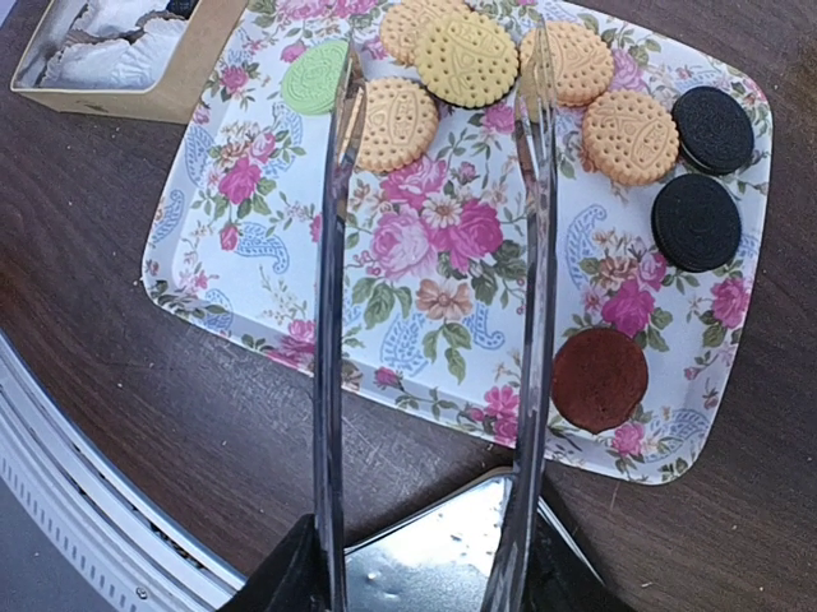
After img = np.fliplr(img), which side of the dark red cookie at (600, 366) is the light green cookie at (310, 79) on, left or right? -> right
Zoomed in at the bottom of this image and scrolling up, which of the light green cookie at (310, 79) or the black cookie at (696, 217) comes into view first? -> the black cookie
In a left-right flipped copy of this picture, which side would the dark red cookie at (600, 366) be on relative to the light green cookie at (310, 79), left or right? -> left
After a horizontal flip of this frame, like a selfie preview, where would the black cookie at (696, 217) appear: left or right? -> left
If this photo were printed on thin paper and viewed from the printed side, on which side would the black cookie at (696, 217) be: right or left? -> right
